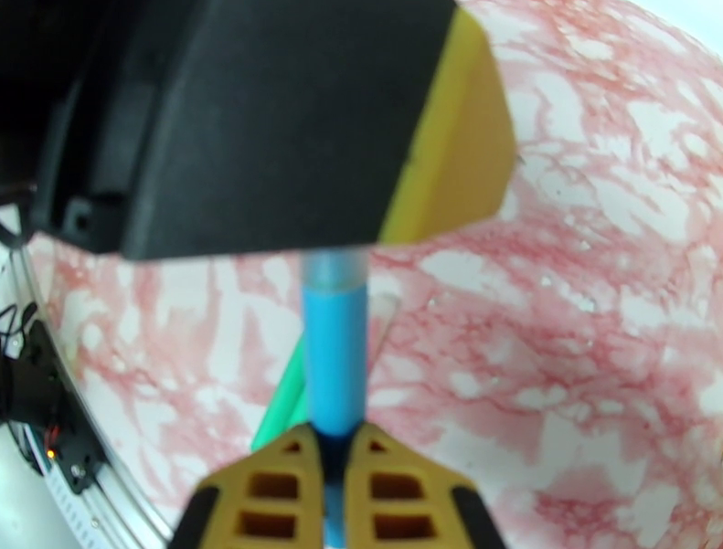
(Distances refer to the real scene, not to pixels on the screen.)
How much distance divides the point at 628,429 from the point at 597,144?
19.4cm

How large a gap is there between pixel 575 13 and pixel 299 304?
402 mm

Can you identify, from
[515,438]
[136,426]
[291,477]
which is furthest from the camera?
[136,426]

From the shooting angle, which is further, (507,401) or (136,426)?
(136,426)

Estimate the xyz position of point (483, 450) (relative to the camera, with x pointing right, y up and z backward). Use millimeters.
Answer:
(66, -94, -180)

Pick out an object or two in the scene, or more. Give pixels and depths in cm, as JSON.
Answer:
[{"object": "blue pen", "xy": [334, 353], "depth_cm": 7.9}]

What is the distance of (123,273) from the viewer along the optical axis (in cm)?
29.0

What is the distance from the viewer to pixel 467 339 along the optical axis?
8.07 inches

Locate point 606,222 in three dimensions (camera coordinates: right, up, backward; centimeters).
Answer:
(15.9, 3.2, -20.5)

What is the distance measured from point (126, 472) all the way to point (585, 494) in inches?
12.38

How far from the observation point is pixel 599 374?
0.177 m

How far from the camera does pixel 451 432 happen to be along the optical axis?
188 mm

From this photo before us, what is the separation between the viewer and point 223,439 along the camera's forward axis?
0.707ft

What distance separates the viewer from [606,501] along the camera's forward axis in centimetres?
14.8

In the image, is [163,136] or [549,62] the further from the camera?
[549,62]

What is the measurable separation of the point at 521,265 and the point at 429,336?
0.069m

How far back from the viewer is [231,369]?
23.2cm

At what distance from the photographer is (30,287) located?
334mm
